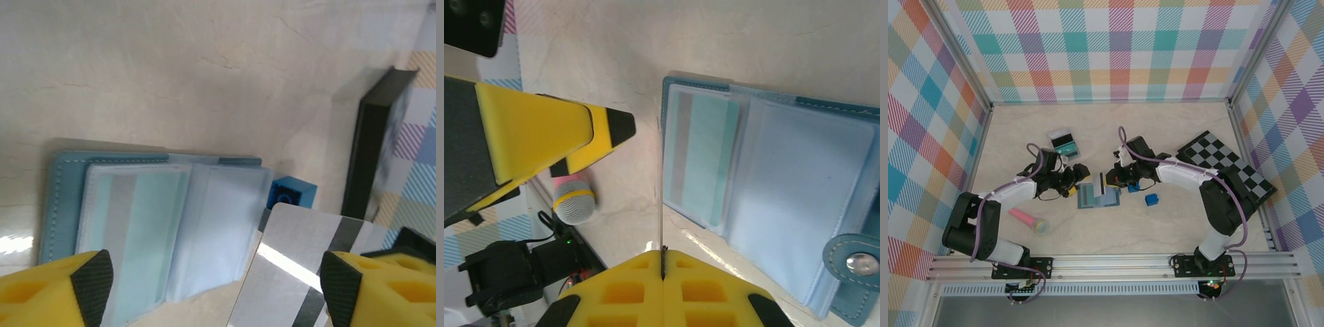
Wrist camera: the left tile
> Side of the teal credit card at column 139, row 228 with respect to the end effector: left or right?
Left
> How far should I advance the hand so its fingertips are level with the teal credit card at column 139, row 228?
40 mm
